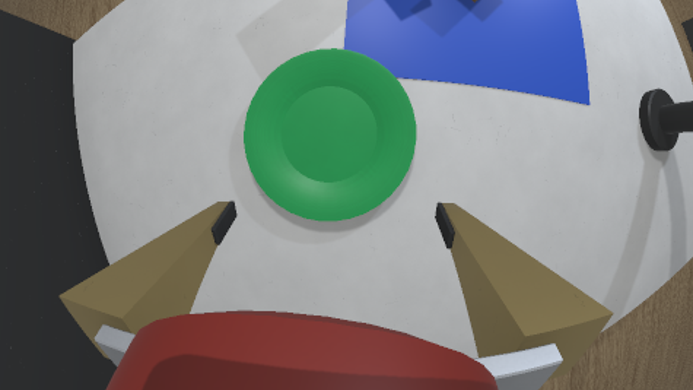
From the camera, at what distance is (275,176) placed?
304 mm

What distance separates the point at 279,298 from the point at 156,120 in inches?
10.31

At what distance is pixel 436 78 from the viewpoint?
0.293 m

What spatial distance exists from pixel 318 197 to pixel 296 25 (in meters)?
0.192

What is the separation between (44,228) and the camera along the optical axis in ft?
0.817

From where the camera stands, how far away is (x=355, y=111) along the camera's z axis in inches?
11.78

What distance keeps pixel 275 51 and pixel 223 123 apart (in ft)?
0.319

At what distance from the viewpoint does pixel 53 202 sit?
27.3cm

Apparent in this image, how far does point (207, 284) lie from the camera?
1.099 feet

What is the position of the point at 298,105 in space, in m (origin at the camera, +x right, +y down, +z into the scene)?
(-0.050, -0.091, 0.303)

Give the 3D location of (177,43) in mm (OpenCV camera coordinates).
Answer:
(-217, -188, 313)

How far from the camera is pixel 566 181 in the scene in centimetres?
29.2

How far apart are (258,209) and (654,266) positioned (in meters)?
0.569

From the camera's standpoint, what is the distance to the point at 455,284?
0.312m
